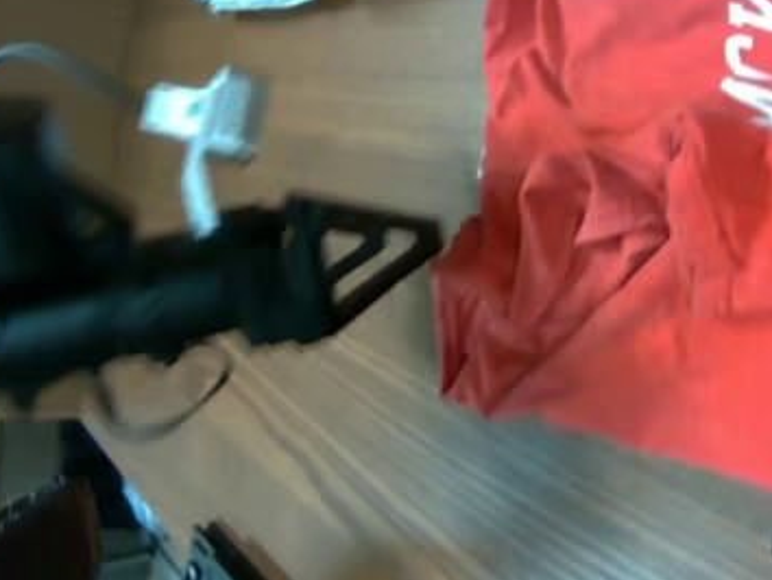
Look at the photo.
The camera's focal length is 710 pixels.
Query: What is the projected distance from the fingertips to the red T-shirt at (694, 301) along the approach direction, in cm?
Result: 18.6 cm
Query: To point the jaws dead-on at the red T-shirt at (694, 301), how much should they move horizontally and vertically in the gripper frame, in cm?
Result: 9.8 cm right / 6.7 cm down
